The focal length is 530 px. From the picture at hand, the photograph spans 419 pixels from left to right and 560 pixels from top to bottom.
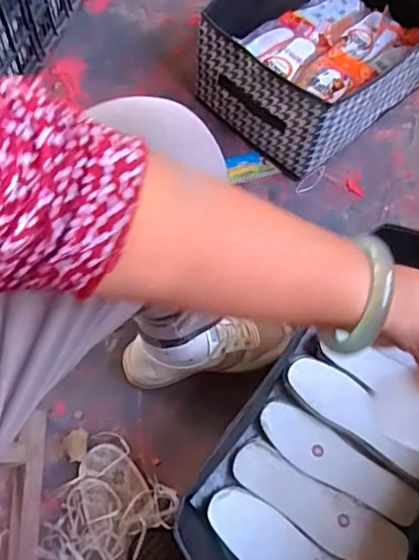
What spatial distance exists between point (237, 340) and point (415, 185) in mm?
471

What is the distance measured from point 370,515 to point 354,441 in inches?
3.57

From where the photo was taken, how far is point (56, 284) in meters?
0.29

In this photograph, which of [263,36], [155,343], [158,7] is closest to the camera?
[155,343]

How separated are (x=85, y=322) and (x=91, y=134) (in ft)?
0.61

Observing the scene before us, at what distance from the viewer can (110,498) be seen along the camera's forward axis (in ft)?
2.31

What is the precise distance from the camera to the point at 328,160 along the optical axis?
0.94 meters

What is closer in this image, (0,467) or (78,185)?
(78,185)

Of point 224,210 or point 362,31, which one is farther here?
point 362,31

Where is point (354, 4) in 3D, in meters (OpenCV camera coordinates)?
(0.299, -0.569, 1.055)

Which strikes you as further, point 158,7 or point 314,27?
point 158,7

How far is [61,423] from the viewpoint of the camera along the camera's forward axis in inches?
29.76

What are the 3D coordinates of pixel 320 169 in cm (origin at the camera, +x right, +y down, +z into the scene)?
(19.8, -19.9, 93.6)

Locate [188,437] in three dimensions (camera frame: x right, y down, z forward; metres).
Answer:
(-0.028, 0.214, 0.750)

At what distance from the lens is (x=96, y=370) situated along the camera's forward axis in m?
0.78

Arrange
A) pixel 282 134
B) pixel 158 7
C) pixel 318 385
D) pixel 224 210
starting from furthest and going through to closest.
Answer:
1. pixel 158 7
2. pixel 282 134
3. pixel 318 385
4. pixel 224 210

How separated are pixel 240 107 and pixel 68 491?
2.153 feet

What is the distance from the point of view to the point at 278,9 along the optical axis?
1.01 metres

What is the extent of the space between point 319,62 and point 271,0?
0.16 metres

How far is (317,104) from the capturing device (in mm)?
773

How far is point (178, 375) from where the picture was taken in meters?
0.75

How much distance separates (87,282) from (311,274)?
4.80 inches

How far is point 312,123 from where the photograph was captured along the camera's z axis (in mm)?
802
